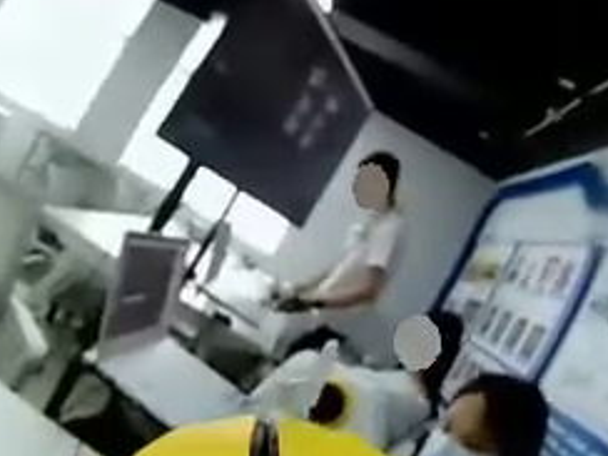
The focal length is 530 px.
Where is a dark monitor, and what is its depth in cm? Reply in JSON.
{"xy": [275, 105], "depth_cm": 93.4}
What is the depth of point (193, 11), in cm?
505.9
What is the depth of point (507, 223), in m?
3.712
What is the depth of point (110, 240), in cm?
233.7
